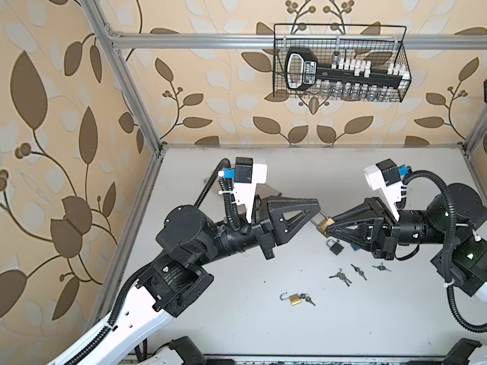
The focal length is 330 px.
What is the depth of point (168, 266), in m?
0.487
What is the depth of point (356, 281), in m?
0.907
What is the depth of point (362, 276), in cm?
90.8
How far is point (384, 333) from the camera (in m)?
0.824
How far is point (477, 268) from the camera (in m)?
0.491
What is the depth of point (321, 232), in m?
0.529
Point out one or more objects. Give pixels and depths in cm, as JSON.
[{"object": "black padlock loose keys", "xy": [340, 274], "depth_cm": 90.9}, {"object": "brass padlock with keys", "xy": [294, 299], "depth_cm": 86.2}]
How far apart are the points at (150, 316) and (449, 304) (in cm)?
43.5
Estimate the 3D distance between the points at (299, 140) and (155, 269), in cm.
84.6
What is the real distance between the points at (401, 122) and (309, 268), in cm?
63.5
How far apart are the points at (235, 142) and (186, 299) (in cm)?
84.4
